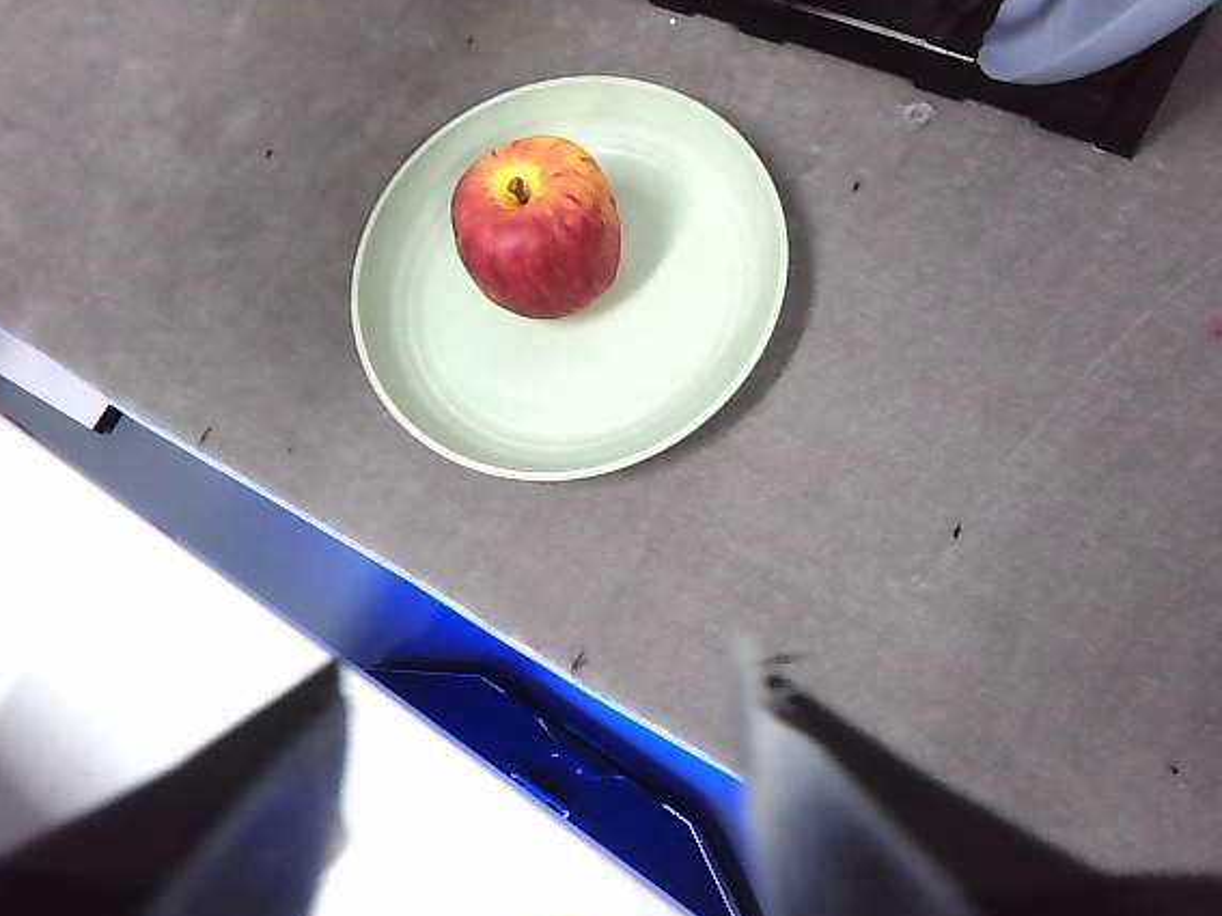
What's the minimum gripper opening that fits around the apple at 539,225?
1) 138 millimetres
2) 69 millimetres
Answer: 2)
How far does the apple at 539,225 lie from the point of view of this shot?
1) 1816 millimetres
2) 393 millimetres
3) 845 millimetres
Answer: 2)
